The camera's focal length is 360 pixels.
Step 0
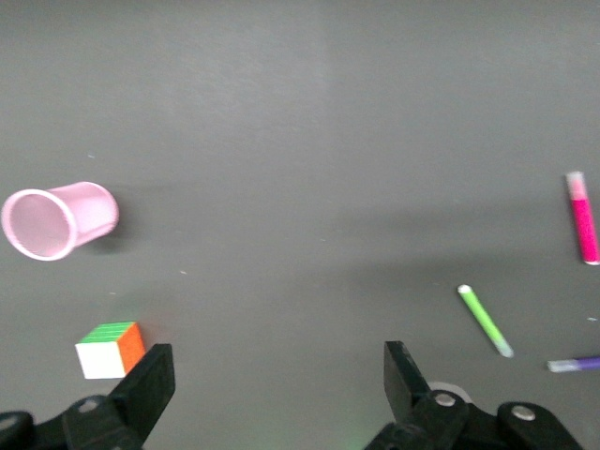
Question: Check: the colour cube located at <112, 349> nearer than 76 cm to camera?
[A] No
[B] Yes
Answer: [B] Yes

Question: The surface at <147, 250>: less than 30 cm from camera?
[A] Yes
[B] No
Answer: [B] No

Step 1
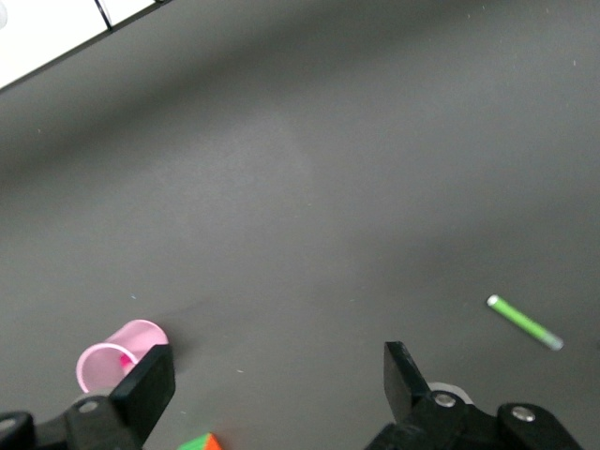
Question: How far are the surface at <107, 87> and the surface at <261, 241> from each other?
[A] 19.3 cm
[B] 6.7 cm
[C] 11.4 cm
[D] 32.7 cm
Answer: [D] 32.7 cm

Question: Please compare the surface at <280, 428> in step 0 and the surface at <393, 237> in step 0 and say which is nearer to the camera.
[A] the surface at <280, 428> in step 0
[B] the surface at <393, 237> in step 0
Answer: [B] the surface at <393, 237> in step 0

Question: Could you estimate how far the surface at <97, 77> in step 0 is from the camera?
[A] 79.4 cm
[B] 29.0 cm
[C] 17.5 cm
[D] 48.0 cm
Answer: [D] 48.0 cm

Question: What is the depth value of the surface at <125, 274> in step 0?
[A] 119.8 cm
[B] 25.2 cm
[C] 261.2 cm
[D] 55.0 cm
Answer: [D] 55.0 cm

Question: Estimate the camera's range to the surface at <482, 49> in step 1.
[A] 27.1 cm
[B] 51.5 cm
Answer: [B] 51.5 cm

